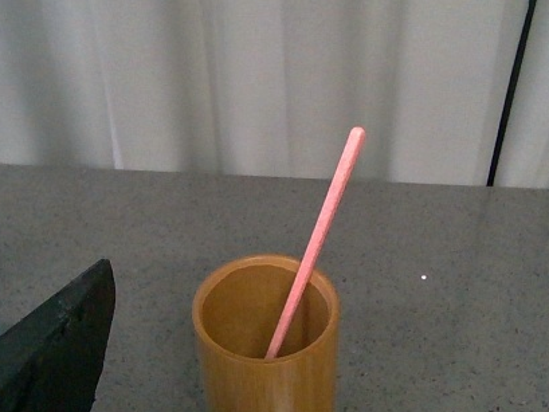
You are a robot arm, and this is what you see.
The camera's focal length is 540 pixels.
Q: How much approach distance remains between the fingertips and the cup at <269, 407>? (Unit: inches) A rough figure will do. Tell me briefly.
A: 4 inches from the fingertips.
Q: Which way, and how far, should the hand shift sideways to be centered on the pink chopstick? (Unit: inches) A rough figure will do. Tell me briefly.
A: That's 1 inch to the right.
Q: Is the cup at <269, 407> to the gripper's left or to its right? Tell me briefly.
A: My answer: left.
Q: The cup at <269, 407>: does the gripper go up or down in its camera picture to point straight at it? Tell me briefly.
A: The answer is down.
